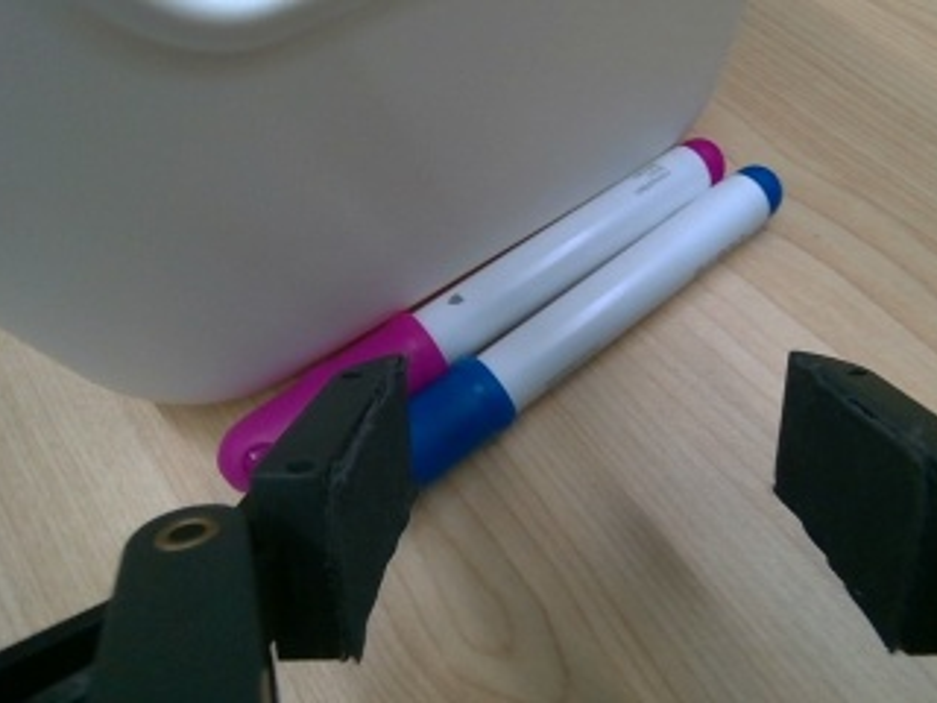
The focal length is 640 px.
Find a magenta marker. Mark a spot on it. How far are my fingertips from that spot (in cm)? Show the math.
Where the fingertips would meet: at (591, 388), depth: about 11.2 cm
Magenta marker: at (440, 332), depth: about 13.1 cm
Forward = object depth - fingertip depth = 13.1 - 11.2 = 1.9 cm
Right of the fingertips: about -2.9 cm
Down from the fingertips: about -1.0 cm
Total distance = sqrt(forward^2 + right^2 + down^2) = sqrt(1.9^2 + (-2.9)^2 + (-1.0)^2) = 3.6 cm
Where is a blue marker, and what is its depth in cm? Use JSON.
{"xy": [467, 408], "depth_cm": 12.5}
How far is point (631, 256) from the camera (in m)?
0.143
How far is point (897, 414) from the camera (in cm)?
7.5
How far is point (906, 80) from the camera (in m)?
0.192
